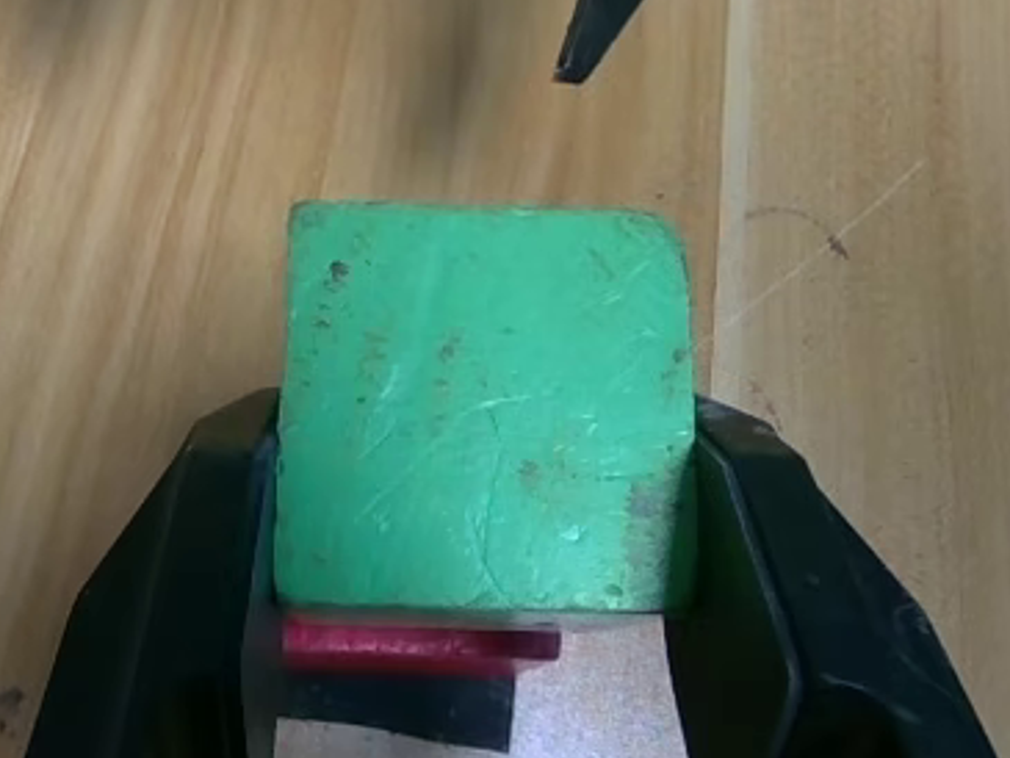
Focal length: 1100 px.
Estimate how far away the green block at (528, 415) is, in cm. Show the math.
Physical span: about 4.0 cm
Edge pixels: (280, 407), (692, 421)
Span in the image = sqrt((692 - 280)^2 + (421 - 407)^2) = 412 px
Distance from the camera = focal length * physical span / span in the image = 1100 * 4.0 / 412 = 10.7 cm
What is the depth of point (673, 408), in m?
0.106
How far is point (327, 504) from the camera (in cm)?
10.4
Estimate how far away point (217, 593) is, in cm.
8.5
